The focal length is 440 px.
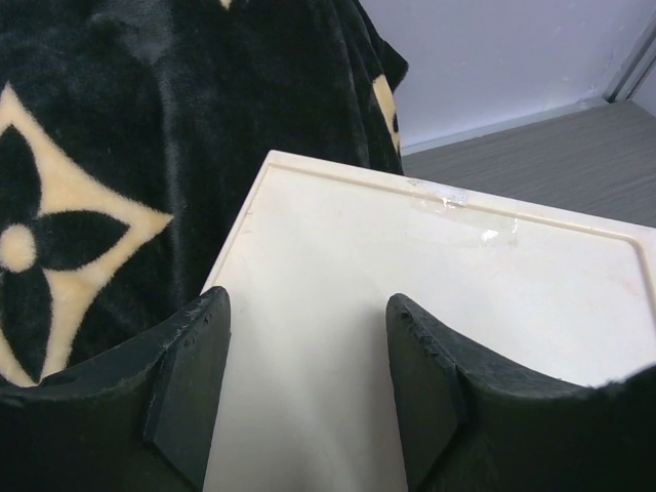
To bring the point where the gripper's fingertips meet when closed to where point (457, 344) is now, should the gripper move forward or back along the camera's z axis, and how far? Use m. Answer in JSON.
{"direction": "back", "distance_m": 0.053}

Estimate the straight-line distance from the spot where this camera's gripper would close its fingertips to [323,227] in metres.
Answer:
0.039

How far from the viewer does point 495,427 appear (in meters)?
0.061

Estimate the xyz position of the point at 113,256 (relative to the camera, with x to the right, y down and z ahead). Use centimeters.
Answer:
(-11.4, 0.6, 23.1)

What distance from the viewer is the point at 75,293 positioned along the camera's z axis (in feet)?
0.737

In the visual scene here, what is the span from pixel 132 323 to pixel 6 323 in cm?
5.9

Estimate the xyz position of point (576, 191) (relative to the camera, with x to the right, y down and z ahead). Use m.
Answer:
(0.322, -0.071, 0.582)

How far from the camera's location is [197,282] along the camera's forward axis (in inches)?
9.76

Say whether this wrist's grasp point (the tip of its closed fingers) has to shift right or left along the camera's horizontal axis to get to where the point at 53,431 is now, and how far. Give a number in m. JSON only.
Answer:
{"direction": "left", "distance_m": 0.023}

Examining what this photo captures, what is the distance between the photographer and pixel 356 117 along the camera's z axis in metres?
0.289

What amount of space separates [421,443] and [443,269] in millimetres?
78

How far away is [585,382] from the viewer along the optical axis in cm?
14.2

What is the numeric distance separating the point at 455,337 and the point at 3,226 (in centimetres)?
22.4

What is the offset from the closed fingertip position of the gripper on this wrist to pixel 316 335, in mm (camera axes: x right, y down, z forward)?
(4, 12, 1)

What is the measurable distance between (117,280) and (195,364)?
0.502 ft

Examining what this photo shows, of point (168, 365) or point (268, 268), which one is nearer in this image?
point (168, 365)

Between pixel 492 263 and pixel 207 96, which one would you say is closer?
pixel 492 263

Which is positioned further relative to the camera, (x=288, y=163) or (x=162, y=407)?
(x=288, y=163)

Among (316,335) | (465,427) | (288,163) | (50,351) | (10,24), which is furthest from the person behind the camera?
(10,24)

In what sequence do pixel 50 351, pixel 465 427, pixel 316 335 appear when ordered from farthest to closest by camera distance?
pixel 50 351
pixel 316 335
pixel 465 427

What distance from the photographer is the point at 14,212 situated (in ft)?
0.708

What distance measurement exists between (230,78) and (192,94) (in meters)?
0.024

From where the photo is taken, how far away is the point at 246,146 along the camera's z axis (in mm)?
248

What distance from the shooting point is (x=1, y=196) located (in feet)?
0.703

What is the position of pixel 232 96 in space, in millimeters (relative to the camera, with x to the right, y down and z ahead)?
(-54, -84, 248)

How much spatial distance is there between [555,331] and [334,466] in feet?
0.282

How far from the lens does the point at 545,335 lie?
0.150m
